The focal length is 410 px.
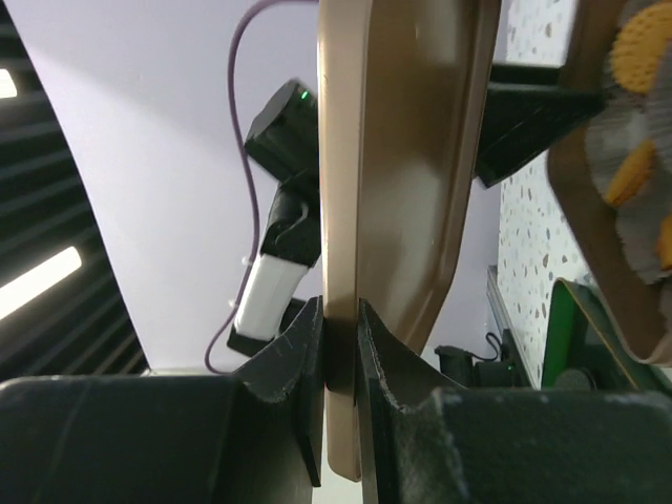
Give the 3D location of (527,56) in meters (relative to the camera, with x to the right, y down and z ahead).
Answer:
(0.243, -0.268, 0.542)

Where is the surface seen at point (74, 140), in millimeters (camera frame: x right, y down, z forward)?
(-594, -260, 897)

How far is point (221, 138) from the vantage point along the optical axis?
844 mm

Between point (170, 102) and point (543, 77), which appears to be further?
point (170, 102)

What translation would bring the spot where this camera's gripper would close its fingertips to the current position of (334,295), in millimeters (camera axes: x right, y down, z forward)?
(-2, -7, -26)

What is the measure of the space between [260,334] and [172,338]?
720 mm

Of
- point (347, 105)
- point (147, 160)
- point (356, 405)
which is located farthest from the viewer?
point (147, 160)

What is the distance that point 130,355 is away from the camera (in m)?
2.02

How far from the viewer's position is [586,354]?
0.40 metres

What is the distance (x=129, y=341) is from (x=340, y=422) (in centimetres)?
219.9

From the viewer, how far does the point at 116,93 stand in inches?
32.81

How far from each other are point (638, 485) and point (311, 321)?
0.307 feet

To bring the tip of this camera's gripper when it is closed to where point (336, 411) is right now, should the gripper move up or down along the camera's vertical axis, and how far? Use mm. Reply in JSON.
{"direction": "down", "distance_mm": 34}

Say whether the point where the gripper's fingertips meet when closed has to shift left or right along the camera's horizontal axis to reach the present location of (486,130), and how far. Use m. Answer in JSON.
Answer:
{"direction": "right", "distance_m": 0.095}

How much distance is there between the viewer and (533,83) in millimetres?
314

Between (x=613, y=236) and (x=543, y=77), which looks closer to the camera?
(x=613, y=236)

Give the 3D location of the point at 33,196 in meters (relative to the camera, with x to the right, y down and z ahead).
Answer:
(-1.532, -0.303, 2.007)

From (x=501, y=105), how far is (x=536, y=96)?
2.1 cm

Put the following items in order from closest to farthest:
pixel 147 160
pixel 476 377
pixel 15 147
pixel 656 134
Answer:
pixel 656 134, pixel 476 377, pixel 147 160, pixel 15 147

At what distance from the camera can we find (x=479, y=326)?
0.97 metres

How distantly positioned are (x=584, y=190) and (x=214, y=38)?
711 millimetres

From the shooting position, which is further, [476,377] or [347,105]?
[476,377]

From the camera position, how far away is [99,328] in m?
1.94

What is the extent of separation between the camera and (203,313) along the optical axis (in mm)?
1077

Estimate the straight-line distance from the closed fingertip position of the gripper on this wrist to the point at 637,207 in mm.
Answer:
221

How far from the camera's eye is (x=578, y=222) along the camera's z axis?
29.5cm

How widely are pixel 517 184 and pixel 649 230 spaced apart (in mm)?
413
